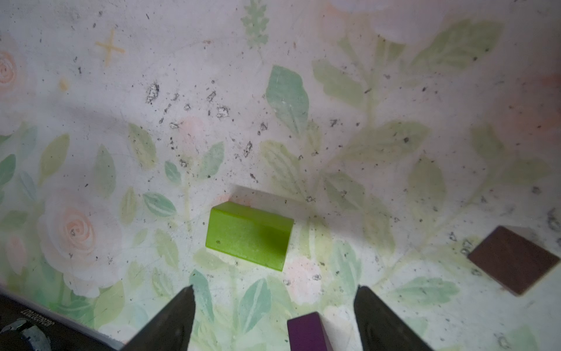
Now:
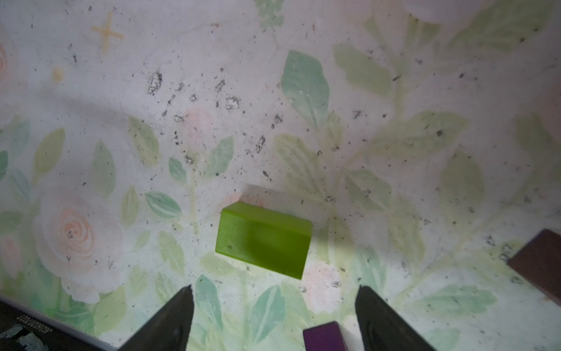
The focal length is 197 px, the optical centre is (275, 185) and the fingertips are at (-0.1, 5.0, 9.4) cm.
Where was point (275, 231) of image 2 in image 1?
[261, 228]
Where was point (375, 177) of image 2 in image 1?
[350, 179]
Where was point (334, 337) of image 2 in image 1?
[315, 327]
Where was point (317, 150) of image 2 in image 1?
[299, 155]
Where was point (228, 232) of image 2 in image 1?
[217, 229]
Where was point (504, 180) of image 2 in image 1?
[463, 182]
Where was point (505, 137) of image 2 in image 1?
[463, 144]
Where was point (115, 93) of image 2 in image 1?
[116, 102]
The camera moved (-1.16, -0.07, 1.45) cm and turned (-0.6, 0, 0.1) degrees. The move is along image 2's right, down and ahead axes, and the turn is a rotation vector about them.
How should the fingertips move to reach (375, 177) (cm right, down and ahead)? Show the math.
Match in image 1: (350, 179)
Lens distortion: small
Without the rotation = (350, 179) rotated by (0.6, 0, -0.1) degrees = (350, 177)
Disparity in x = 350 - 375 = -25 px
Pixels from centre = 350 - 275 = 75 px
Depth = (focal length * move right - pixels from centre * move ahead) / disparity = (197 * (-1.16) - 75 * 1.45) / (-25) = (-228.52 - 108.75) / (-25) = -337.27 / (-25) = 13.5 cm
Right of the camera = (x - centre x) * depth / focal length = (375 - 275) * 13.5 / 197 = 6.9 cm
Down from the camera = (y - centre y) * depth / focal length = (177 - 185) * 13.5 / 197 = -0.5 cm
From the fingertips = (right, down, depth) - fingertips = (6.9, -0.5, 13.5) - (-0.1, 5.0, 9.4) = (7.0, -5.5, 4.1) cm
Between the fingers? no
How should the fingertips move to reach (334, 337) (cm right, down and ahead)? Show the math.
Match in image 1: (315, 327)
Lens distortion: small
Without the rotation = (315, 327) rotated by (0.6, 0, -0.1) degrees = (315, 324)
Disparity in x = 315 - 334 = -19 px
Pixels from centre = 315 - 275 = 40 px
Depth = (focal length * move right - pixels from centre * move ahead) / disparity = (197 * (-1.16) - 40 * 1.45) / (-19) = (-228.52 - 58) / (-19) = -286.52 / (-19) = 15.1 cm
Right of the camera ≈ 4.5 cm
Down from the camera ≈ 10.9 cm
From the fingertips = (right, down, depth) - fingertips = (4.5, 10.9, 15.1) - (-0.1, 5.0, 9.4) = (4.6, 5.9, 5.7) cm
Between the fingers? no
